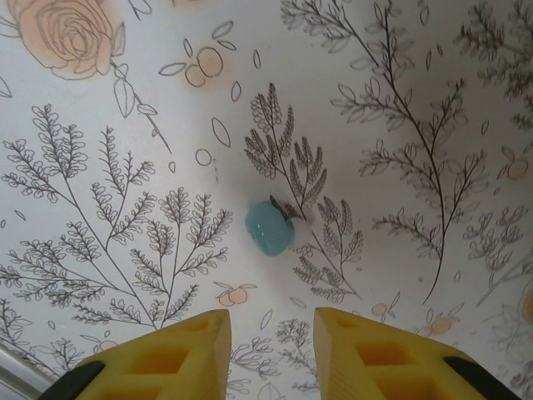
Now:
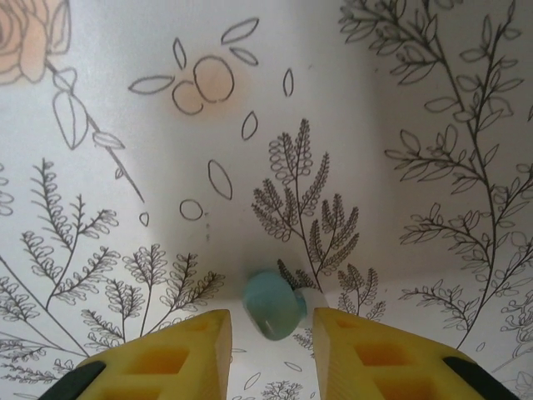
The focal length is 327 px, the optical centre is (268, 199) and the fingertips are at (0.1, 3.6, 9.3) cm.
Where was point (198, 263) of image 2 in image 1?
[212, 202]
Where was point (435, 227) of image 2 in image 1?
[384, 160]
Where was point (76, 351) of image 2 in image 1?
[126, 290]
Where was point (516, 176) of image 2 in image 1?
[433, 112]
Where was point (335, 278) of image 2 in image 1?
[316, 210]
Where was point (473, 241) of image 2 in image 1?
[417, 170]
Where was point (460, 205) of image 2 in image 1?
[398, 140]
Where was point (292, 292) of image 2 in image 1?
[284, 221]
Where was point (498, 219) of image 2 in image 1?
[431, 150]
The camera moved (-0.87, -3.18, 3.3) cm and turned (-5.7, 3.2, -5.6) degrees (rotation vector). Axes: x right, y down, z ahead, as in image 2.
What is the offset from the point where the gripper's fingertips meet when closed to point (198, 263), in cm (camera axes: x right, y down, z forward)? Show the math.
In image 1: (212, 202)
Lens distortion: small
Without the rotation = (212, 202) rotated by (5.7, -3.2, 5.6) degrees = (194, 163)
Parallax in y = 163 - 263 = -100 px
Pixels from centre = 163 - 199 = -36 px
Depth = (focal length * move down - pixels from centre * move ahead) / parallax = (327 * (-3.18) - (-36) * 3.3) / (-100) = (-1039.86 - (-118.8)) / (-100) = -921.06 / (-100) = 9.2 cm
Right of the camera = (x - centre x) * depth / focal length = (198 - 268) * 9.2 / 327 = -2.0 cm
Down from the camera = (y - centre y) * depth / focal length = (263 - 199) * 9.2 / 327 = 1.8 cm
Offset = (right, down, depth) - fingertips = (-2.0, 1.8, 9.2) - (0.1, 3.6, 9.3) = (-2.1, -1.8, -0.1) cm
Between the fingers? maybe
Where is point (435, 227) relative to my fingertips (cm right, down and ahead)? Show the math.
In image 1: (384, 160)
Lens distortion: small
Without the rotation = (384, 160) rotated by (5.7, -3.2, 5.6) degrees = (370, 138)
Parallax in y = 138 - 227 = -89 px
Pixels from centre = 138 - 199 = -61 px
Depth = (focal length * move down - pixels from centre * move ahead) / parallax = (327 * (-3.18) - (-61) * 3.3) / (-89) = (-1039.86 - (-201.3)) / (-89) = -838.56 / (-89) = 9.4 cm
Right of the camera = (x - centre x) * depth / focal length = (435 - 268) * 9.4 / 327 = 4.8 cm
Down from the camera = (y - centre y) * depth / focal length = (227 - 199) * 9.4 / 327 = 0.8 cm
Offset = (right, down, depth) - fingertips = (4.8, 0.8, 9.4) - (0.1, 3.6, 9.3) = (4.7, -2.8, 0.1) cm
Between the fingers? no
